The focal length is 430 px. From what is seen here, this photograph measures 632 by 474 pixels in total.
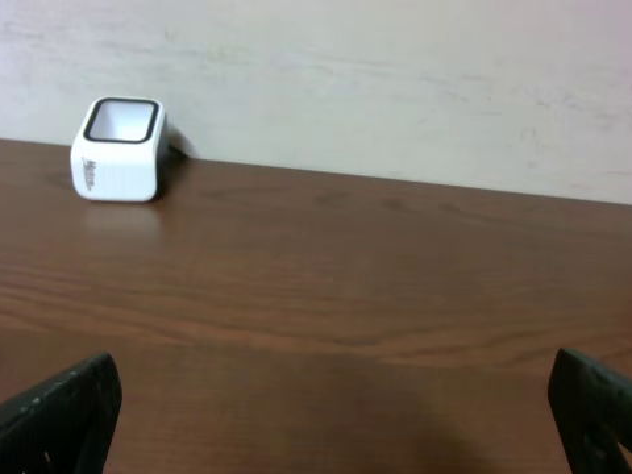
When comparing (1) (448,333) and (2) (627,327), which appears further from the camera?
(2) (627,327)

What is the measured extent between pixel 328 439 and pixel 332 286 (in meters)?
0.154

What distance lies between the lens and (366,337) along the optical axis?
341 millimetres

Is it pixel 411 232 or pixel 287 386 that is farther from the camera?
pixel 411 232

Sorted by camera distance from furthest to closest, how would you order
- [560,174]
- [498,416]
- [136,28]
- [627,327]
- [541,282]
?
[560,174] > [136,28] > [541,282] > [627,327] > [498,416]

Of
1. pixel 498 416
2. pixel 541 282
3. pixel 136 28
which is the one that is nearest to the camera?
pixel 498 416

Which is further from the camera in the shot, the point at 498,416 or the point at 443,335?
the point at 443,335

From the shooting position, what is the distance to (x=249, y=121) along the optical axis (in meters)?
0.584

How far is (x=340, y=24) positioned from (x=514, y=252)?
0.341 metres

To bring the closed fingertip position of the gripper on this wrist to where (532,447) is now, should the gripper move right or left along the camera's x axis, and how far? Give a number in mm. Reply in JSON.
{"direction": "right", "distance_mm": 137}

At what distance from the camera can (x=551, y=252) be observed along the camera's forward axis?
48.4 cm

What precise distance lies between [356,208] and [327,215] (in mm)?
45

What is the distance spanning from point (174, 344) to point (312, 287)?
129 millimetres

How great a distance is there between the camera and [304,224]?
48.7cm

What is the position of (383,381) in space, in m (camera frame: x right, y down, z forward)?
(0.049, 0.103, 0.305)

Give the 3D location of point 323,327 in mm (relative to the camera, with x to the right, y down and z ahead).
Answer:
(6, 73, 348)

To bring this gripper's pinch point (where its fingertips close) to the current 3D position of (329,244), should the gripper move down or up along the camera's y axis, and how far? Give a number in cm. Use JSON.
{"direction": "up", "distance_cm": 2.7}

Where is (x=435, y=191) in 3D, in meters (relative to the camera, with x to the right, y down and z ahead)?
(0.169, -0.064, 0.599)

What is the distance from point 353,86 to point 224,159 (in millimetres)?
208

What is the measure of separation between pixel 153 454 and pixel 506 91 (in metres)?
0.555

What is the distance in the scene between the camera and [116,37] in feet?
1.756

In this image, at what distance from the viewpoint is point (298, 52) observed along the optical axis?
0.535 m

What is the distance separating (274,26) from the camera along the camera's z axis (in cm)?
52.2

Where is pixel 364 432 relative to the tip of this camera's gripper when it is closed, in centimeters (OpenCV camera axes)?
(2.8, 8.9, 17.4)

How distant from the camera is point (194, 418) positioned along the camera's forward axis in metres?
0.268

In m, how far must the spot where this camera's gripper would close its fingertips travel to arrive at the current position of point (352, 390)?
0.215

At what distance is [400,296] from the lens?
1.280 ft
